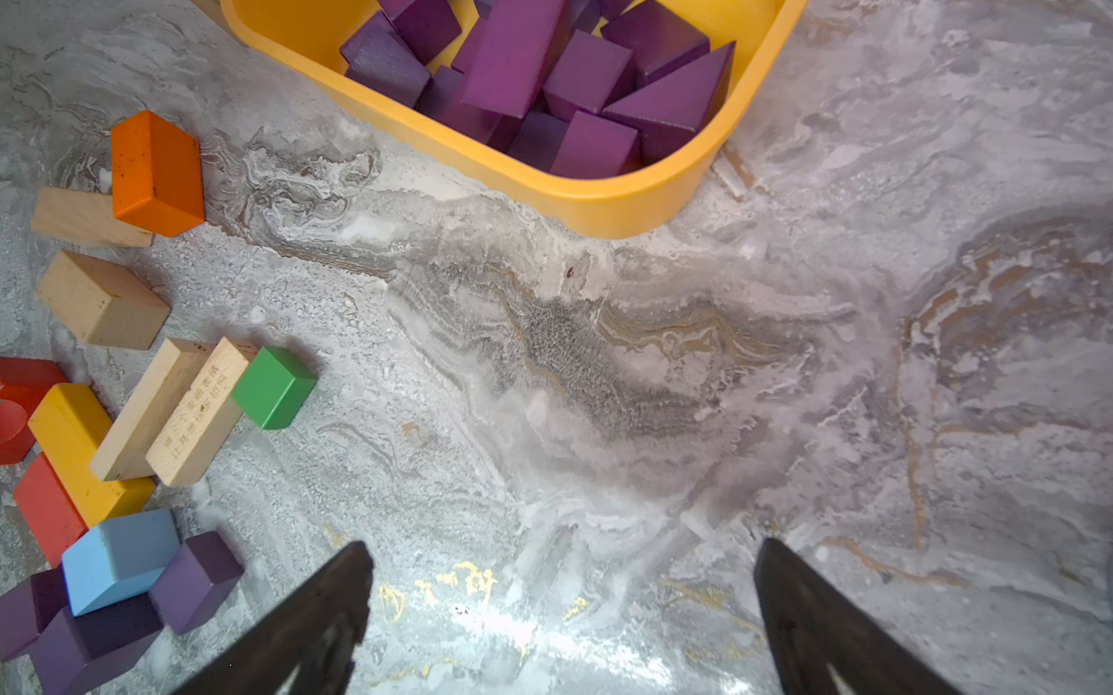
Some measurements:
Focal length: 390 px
camera range to the light-blue block at pixel 119,560:
19.0 centimetres.
the green cube width (real):
3.3 centimetres.
the green cube observed depth:
19.9 centimetres.
Distance (the light-blue block at pixel 119,560, the orange block at pixel 157,175):
19.4 centimetres.
the orange block at pixel 157,175 range from camera:
22.7 centimetres.
